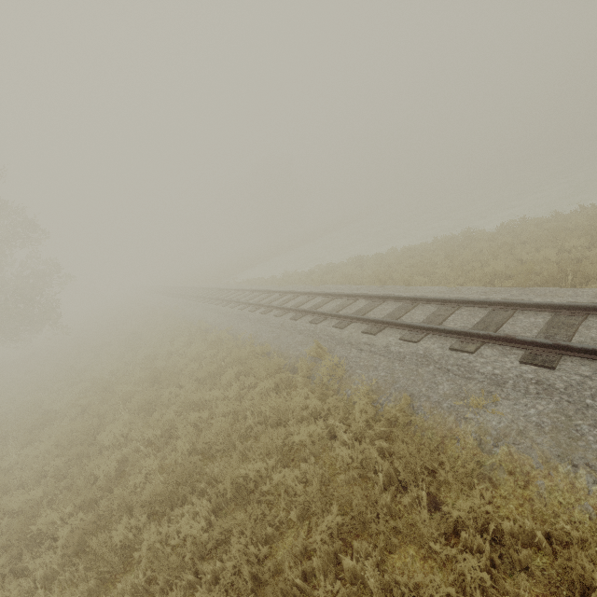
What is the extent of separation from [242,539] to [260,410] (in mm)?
3376

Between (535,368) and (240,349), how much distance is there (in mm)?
8450

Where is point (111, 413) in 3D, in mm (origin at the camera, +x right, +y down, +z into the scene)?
(-5742, 3537, 9164)

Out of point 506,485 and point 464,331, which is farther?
point 464,331

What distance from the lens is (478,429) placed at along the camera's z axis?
4410 mm

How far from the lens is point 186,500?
17.5 ft

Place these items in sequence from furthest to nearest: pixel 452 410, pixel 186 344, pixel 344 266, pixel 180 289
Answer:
pixel 180 289 > pixel 344 266 > pixel 186 344 > pixel 452 410

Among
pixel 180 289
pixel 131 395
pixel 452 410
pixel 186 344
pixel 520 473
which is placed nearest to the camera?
pixel 520 473

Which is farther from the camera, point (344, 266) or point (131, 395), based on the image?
point (344, 266)

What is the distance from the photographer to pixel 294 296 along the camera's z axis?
548 inches

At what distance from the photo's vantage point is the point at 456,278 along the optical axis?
1075 cm

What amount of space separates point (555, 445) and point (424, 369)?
2.38 metres

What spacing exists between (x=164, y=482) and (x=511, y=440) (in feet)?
18.4

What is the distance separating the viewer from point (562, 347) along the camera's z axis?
4.91 metres

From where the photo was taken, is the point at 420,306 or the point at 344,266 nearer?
the point at 420,306

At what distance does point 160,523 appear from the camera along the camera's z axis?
4766 mm

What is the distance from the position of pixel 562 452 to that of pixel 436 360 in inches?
97.5

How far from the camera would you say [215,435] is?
6.18 meters

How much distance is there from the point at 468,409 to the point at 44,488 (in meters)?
8.81

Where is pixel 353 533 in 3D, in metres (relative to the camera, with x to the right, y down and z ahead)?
(0.72, 3.09, 3.93)
